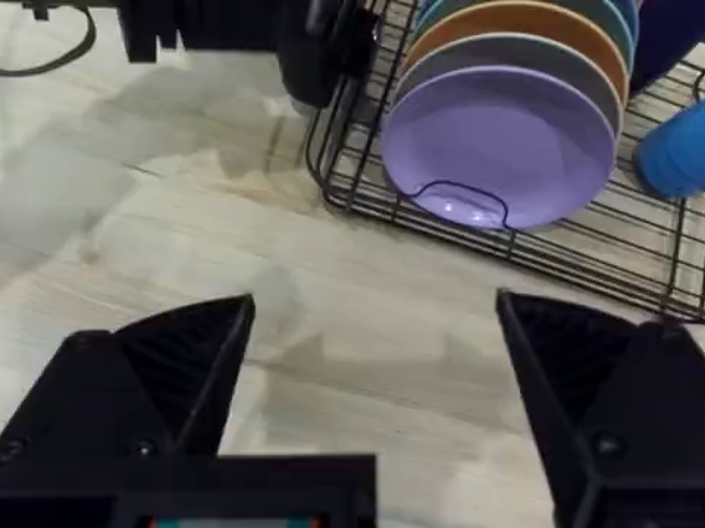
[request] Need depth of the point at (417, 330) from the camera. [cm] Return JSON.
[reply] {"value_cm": 46.5}
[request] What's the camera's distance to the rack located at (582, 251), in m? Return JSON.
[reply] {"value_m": 0.503}
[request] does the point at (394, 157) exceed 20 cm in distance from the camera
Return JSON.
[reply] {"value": true}
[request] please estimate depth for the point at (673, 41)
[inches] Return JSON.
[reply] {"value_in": 17.2}
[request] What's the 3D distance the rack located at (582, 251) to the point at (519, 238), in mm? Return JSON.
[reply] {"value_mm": 64}
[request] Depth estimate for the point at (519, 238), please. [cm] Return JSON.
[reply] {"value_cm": 49.6}
